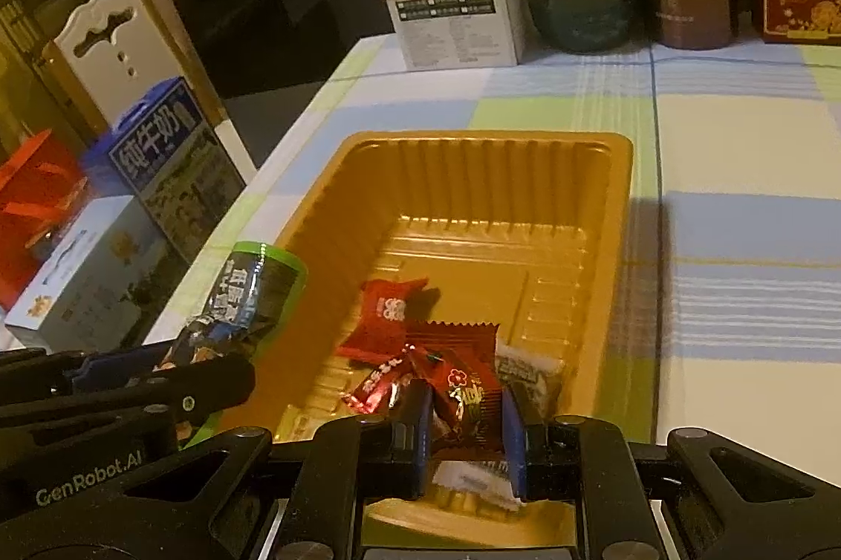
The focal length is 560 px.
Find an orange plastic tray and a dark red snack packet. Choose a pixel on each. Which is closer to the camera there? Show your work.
Orange plastic tray: at (511, 222), depth ≈ 40.7 cm
Dark red snack packet: at (379, 336), depth ≈ 33.4 cm
Depths: 33.4 < 40.7
Answer: dark red snack packet
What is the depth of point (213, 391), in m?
0.172
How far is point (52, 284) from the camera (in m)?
0.636
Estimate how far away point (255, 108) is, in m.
0.960
